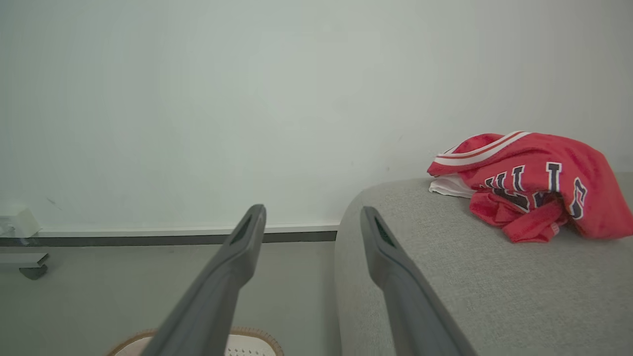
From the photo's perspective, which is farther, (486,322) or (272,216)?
(272,216)

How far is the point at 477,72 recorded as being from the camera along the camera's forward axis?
55.5 cm

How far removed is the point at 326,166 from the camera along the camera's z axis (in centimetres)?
67.7

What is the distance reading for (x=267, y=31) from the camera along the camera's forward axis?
0.51 meters

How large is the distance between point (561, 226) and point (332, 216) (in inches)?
21.77

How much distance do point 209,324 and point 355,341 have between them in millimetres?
275

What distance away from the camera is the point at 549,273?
0.22 meters

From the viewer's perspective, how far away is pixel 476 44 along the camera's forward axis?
525mm

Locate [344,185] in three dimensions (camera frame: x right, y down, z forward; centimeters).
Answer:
(8.3, -3.5, 70.9)

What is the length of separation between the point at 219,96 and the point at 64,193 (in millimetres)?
597

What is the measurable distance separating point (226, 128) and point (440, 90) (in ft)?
1.77

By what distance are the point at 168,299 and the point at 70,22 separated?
687mm

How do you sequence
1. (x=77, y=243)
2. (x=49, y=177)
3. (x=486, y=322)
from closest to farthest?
(x=486, y=322)
(x=49, y=177)
(x=77, y=243)

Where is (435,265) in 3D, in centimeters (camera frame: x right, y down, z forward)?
(13.0, 7.5, 26.1)

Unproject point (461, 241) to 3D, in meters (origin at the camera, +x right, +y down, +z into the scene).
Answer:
(0.169, 0.052, 0.278)

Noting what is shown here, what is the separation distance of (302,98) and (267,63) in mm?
108

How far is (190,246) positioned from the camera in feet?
2.62

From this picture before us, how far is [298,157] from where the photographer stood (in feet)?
2.17

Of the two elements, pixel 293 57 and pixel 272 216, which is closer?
pixel 293 57

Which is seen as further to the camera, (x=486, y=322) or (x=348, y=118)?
(x=348, y=118)

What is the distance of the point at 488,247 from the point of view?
26.2cm

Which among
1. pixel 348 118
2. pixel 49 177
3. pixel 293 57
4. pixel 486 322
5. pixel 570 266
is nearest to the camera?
pixel 486 322

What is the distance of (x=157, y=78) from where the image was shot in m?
0.55
